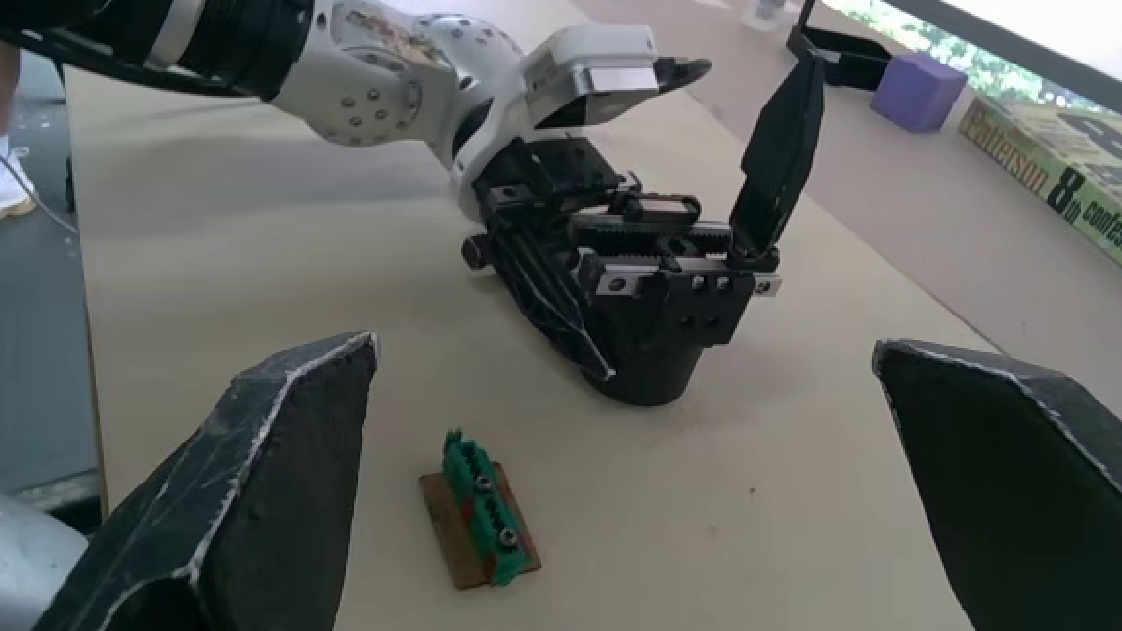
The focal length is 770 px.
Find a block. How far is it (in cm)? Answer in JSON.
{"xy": [917, 90], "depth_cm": 62.0}
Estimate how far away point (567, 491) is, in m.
0.259
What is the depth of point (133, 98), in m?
0.396
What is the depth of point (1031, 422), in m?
0.073
